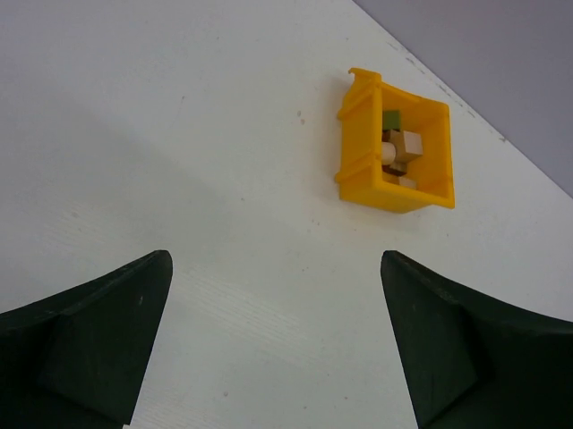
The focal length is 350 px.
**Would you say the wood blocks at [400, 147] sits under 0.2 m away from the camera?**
no

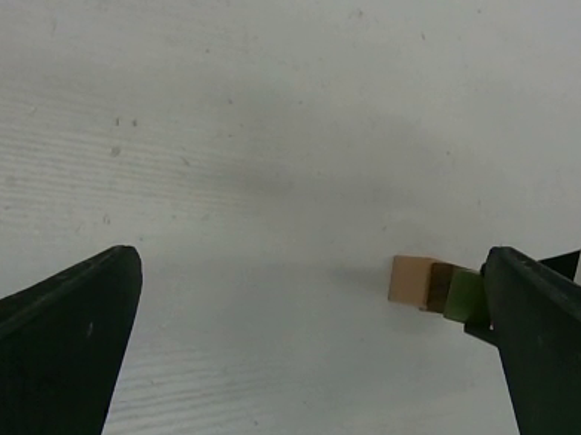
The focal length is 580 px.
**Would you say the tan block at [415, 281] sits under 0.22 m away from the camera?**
no

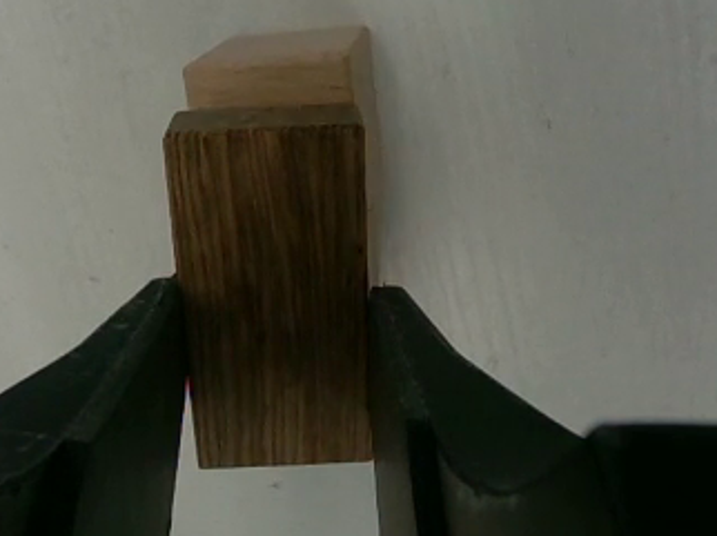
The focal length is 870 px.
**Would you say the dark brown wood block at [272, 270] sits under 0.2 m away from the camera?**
yes

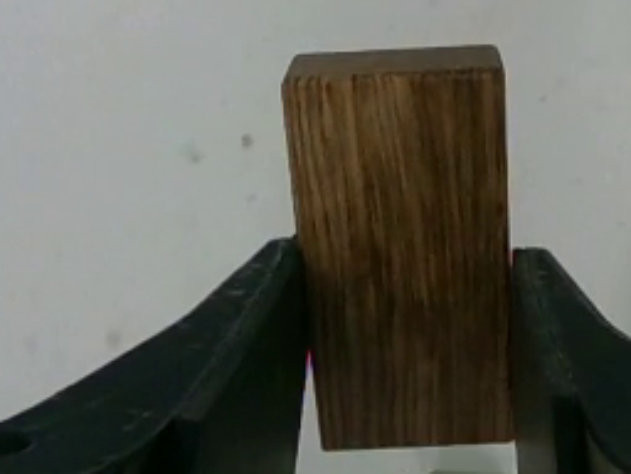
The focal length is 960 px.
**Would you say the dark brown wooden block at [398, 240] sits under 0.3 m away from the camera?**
yes

